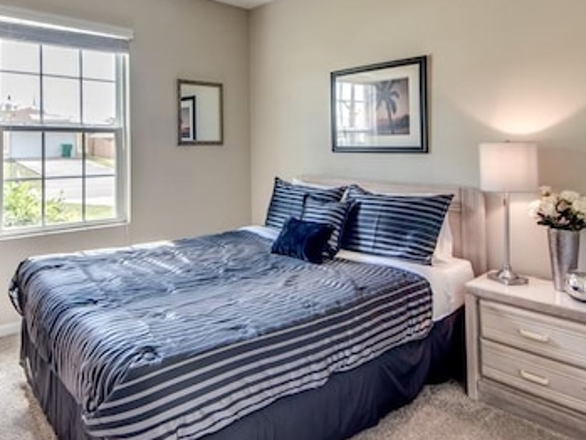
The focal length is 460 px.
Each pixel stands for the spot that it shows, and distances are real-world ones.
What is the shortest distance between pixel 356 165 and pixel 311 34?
121 cm

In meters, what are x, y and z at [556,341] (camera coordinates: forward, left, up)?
(2.20, -1.19, -0.54)

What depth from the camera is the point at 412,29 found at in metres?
3.13

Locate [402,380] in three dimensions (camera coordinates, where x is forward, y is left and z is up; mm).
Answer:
(2327, -520, -765)

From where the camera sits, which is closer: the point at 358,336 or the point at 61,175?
the point at 358,336

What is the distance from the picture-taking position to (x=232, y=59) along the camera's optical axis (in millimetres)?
4308

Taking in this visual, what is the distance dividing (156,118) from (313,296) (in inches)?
96.3

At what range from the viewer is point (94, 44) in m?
3.37

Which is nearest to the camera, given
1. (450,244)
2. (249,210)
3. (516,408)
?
(516,408)

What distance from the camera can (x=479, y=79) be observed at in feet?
9.31

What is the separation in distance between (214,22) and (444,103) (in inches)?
90.0

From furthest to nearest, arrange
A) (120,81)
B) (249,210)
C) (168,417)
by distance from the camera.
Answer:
(249,210) > (120,81) > (168,417)

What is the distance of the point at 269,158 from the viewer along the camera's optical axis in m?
4.37

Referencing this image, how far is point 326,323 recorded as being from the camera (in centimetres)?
192

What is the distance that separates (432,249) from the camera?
104 inches

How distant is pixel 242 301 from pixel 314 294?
0.33 meters

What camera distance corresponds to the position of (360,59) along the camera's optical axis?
3461 mm

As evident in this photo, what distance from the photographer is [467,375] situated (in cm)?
254

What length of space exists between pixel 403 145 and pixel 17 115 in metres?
2.72

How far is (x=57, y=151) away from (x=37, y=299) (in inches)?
64.4

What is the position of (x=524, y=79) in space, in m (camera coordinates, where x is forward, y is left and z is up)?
(2.65, -1.31, 0.80)

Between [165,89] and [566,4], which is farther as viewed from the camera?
[165,89]

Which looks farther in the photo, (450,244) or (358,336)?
(450,244)
